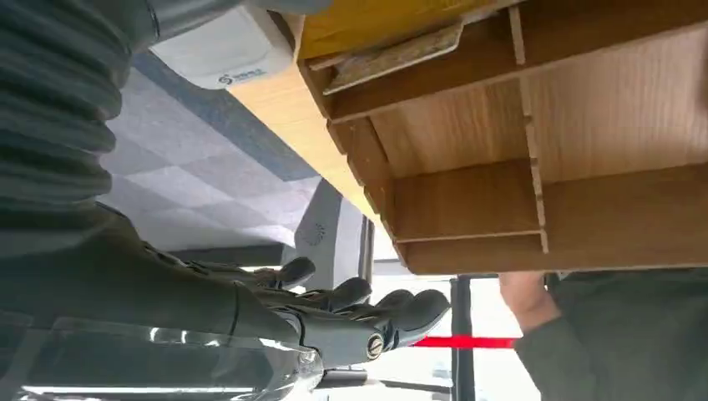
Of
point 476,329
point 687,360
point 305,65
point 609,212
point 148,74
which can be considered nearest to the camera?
point 305,65

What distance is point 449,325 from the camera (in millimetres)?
3272

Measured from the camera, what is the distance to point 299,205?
240.9cm

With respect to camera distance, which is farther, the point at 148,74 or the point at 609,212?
the point at 148,74

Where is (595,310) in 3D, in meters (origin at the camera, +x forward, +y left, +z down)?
(0.705, -0.475, 0.211)

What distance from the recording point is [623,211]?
218 millimetres

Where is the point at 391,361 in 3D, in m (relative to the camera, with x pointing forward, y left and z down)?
(3.328, -0.337, 1.462)

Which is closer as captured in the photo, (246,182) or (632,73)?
(632,73)

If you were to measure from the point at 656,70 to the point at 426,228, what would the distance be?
149mm

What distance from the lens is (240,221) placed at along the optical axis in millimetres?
2783

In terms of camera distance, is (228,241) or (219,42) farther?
(228,241)

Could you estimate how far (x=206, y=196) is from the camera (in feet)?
7.874

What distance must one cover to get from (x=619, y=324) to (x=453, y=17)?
0.764 m

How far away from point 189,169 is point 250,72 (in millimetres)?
2037

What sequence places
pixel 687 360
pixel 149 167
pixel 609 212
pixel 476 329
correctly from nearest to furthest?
pixel 609 212 → pixel 687 360 → pixel 149 167 → pixel 476 329

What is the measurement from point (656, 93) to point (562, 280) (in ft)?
2.301

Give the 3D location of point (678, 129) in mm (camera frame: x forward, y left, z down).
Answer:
(200, -181, -41)

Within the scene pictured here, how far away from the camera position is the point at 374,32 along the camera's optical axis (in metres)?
0.164

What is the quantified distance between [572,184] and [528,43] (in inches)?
4.74

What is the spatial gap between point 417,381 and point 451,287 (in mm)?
879

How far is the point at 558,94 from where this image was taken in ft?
0.661

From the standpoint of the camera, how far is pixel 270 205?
2433 millimetres

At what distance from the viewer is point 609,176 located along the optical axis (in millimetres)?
230
